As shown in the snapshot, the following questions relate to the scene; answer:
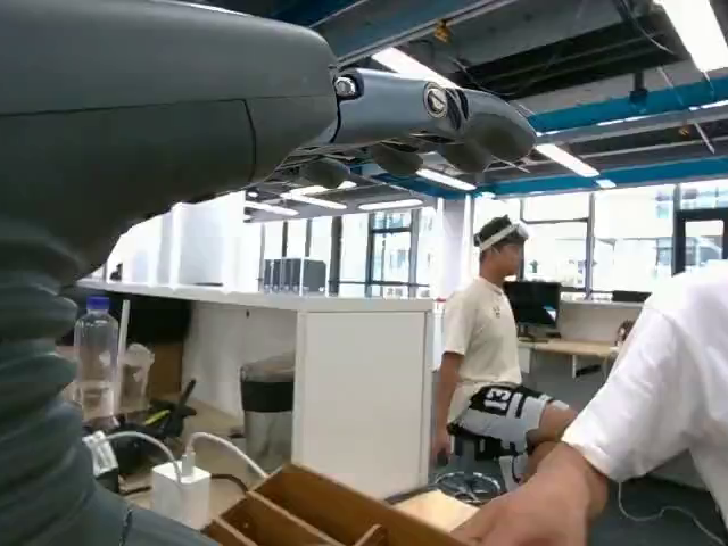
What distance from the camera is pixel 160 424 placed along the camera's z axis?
669 millimetres

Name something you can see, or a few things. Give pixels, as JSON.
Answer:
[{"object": "cardboard box", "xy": [299, 512]}]

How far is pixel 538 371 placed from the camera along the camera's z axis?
2.411 metres

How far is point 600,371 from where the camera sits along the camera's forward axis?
2.162m

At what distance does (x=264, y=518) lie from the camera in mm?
298
